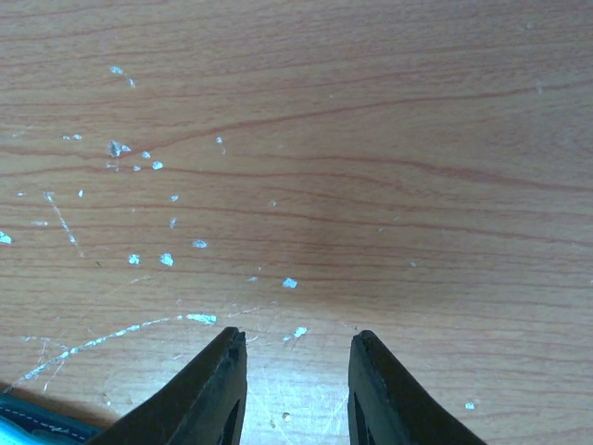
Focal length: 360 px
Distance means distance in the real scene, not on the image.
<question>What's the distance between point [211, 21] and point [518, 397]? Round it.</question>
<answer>0.17 metres</answer>
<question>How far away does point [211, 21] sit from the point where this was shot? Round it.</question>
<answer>0.12 metres</answer>
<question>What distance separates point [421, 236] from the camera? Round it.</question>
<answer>0.12 metres</answer>
